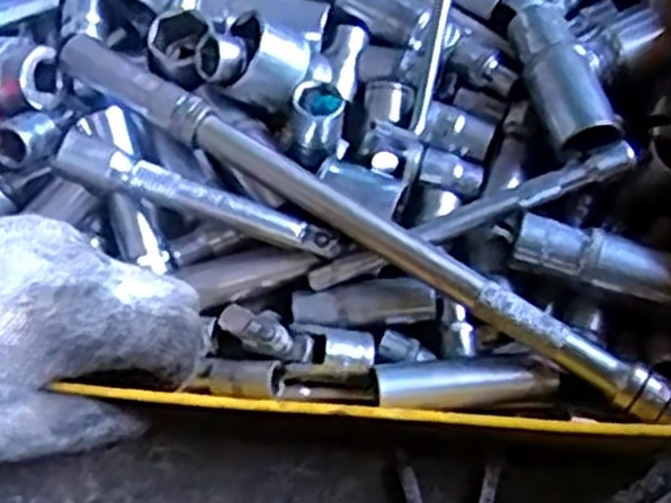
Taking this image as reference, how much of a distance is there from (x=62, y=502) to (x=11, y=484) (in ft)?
0.076

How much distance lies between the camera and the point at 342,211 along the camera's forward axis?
0.392 m

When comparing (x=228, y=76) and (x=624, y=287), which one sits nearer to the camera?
(x=624, y=287)

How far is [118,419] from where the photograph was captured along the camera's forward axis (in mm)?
357

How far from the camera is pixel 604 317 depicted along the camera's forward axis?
1.289ft

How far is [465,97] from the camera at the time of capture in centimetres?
44.3

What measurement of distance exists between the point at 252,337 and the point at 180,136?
9.6 cm

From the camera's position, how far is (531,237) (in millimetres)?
387

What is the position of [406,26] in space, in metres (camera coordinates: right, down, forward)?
(0.035, -0.111, 0.450)

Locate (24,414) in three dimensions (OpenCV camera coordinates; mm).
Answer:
(-111, 58, 333)

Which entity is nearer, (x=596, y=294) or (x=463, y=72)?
(x=596, y=294)

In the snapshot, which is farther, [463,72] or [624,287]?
[463,72]

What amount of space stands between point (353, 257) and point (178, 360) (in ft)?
0.313

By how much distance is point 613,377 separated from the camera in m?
0.361

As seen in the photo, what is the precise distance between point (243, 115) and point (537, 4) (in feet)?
0.495

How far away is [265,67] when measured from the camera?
41.9 centimetres

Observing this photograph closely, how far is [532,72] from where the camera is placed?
0.422 metres

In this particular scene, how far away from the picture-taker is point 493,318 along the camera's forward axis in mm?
375

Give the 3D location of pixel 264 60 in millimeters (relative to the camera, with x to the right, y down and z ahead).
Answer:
(-32, -86, 417)

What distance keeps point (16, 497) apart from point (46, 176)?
143 millimetres

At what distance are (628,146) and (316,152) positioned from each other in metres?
0.138
